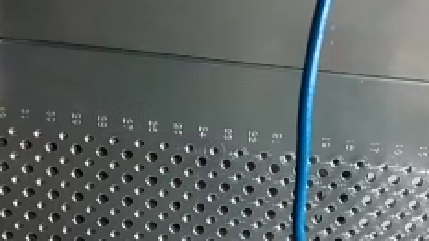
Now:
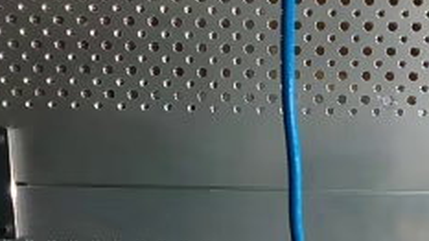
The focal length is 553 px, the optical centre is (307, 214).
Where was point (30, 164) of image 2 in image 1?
[0, 14]
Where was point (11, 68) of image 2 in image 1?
out of view
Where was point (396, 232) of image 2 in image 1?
[417, 129]
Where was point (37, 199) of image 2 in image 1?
[9, 58]
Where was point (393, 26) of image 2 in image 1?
out of view
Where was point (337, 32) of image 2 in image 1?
out of view
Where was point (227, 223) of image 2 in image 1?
[228, 104]
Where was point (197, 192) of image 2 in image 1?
[196, 64]
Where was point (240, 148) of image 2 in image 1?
[249, 15]
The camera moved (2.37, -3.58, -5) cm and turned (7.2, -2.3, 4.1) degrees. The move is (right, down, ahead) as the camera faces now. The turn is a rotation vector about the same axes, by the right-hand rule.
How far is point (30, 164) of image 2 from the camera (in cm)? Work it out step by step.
Same point in image 1: (0, 14)
Lens distortion: small
With the camera's turn undone = (0, 14) rotated by (-7.2, 2.3, -4.1) degrees = (28, 113)
Shift in y = 113 - 164 = -51 px
Pixels from centre = 113 - 214 = -101 px
Depth = (focal length · move down - pixels from centre · move ahead) / shift = (553 · (-3.58) - (-101) · (-5)) / (-51) = (-1979.74 - 505) / (-51) = -2484.74 / (-51) = 48.7 cm
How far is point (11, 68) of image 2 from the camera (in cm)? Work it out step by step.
Same point in image 1: out of view, so can't triangulate
Depth by eye ≈ 47.9 cm
